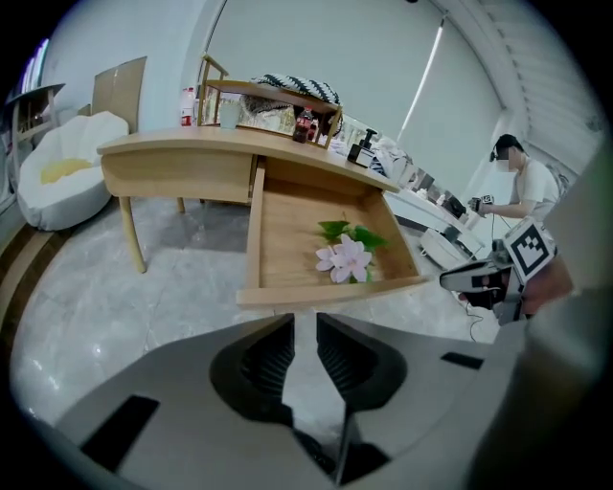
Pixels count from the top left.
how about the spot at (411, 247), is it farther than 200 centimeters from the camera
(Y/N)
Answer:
N
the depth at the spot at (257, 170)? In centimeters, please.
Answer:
Approximately 25.0 centimeters
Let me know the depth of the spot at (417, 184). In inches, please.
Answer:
Approximately 60.5 inches
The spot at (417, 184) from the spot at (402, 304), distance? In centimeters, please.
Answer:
Approximately 170.0 centimeters
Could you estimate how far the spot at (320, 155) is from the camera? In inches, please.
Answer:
Approximately 13.2 inches
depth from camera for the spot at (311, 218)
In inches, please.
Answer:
Approximately 12.7 inches
